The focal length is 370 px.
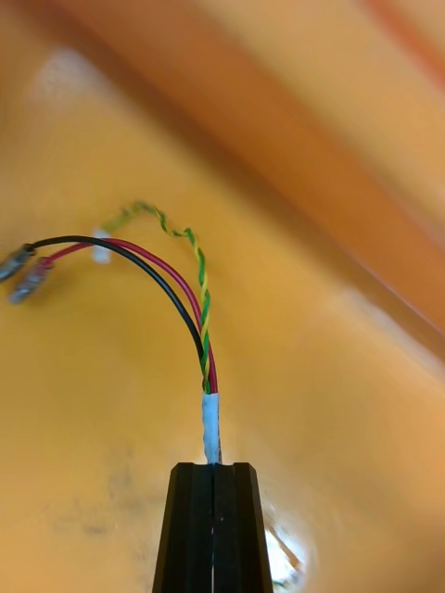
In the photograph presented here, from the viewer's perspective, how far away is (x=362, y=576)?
16.8 cm

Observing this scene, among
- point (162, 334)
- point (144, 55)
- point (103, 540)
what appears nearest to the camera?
point (144, 55)

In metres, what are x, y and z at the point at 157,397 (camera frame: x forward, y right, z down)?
(0.142, -0.022, 0.039)

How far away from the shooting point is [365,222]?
12.8 centimetres

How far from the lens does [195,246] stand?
0.127m

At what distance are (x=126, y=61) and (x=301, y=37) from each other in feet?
0.180

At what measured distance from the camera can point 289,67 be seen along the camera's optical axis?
0.114 metres

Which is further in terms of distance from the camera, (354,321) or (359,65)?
(354,321)

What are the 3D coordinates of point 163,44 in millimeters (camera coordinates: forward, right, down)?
(112, -16, -78)

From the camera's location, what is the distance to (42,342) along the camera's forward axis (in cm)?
13.5

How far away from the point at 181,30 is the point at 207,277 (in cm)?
7.8

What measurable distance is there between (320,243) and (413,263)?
0.118 ft

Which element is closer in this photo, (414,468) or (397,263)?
(397,263)

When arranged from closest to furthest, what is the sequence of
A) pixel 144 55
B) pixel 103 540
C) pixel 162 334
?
pixel 144 55, pixel 162 334, pixel 103 540

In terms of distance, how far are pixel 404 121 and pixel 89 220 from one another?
4.32 inches

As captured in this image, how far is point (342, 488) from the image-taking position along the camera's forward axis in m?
0.155

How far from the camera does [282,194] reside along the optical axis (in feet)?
0.407

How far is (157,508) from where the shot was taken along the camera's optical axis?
0.155 m

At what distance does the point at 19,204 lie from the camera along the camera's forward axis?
122mm

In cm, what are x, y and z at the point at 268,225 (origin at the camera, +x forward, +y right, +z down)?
(12.6, 1.9, -2.4)

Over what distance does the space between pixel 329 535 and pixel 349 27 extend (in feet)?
0.644

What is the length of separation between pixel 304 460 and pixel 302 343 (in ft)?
0.173
